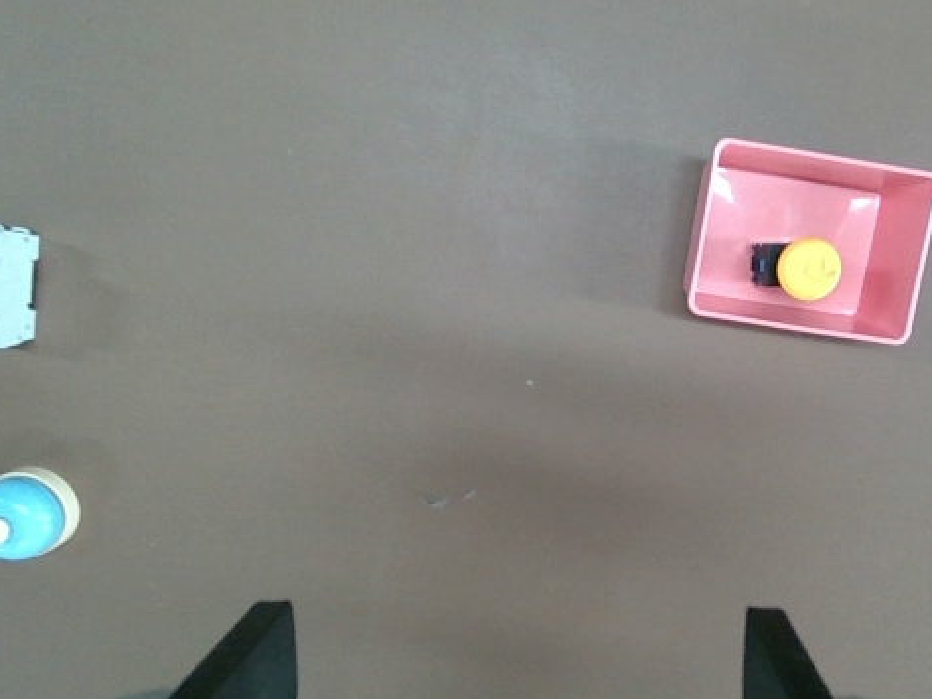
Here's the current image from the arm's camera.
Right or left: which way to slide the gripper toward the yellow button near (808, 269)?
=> Right, I think.
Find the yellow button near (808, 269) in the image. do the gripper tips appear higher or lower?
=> In the image, the gripper tips appear lower than the yellow button near (808, 269).
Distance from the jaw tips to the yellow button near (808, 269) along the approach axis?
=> 31.0 cm ahead.
